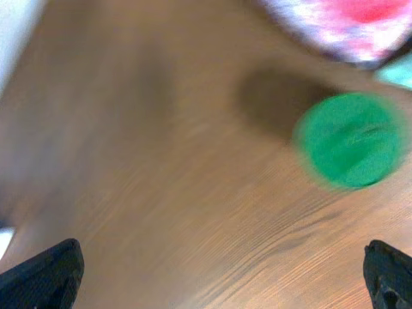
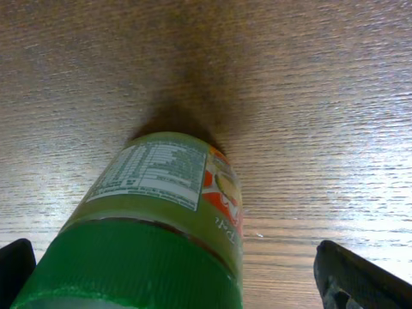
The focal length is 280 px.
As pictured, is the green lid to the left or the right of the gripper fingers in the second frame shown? Left
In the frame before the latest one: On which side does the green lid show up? Right
